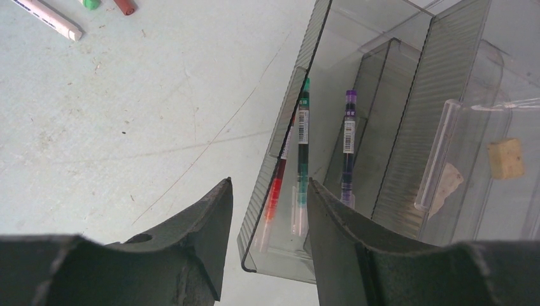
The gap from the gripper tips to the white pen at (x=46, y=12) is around 26.7 cm.
